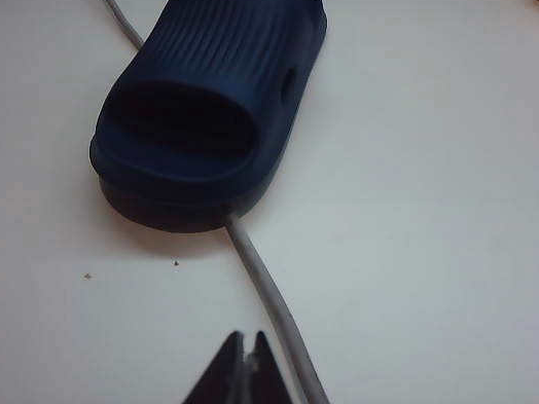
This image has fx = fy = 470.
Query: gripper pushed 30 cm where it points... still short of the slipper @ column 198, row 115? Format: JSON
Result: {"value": false}
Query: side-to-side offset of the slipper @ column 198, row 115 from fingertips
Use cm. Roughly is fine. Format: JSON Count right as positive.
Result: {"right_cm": -5}
